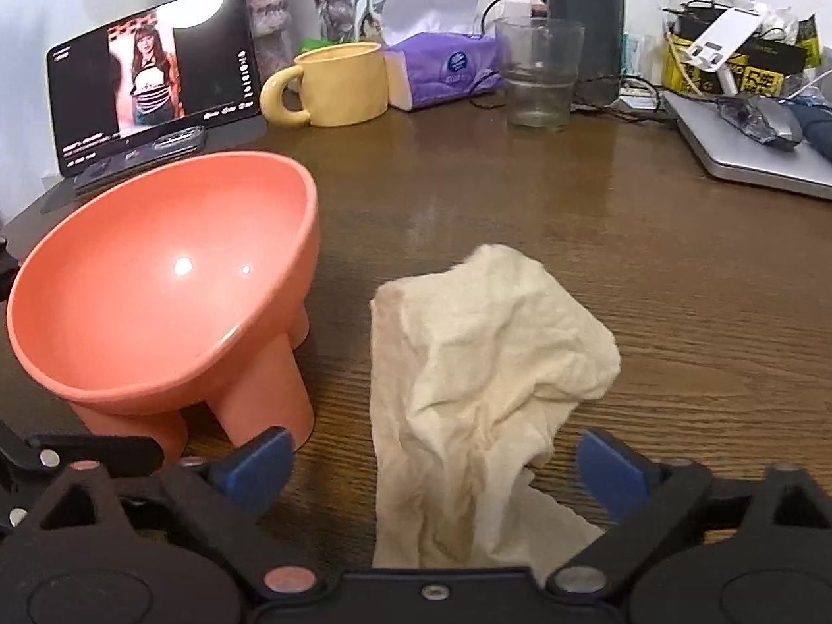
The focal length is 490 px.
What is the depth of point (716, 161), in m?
0.334
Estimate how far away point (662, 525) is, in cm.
6.6
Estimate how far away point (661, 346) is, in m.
0.212
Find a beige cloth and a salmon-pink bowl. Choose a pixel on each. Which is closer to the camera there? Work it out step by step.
Beige cloth: at (487, 354), depth ≈ 14.8 cm
Salmon-pink bowl: at (161, 300), depth ≈ 19.8 cm
Compare the depths: 14.8 < 19.8
Closer to the camera: beige cloth
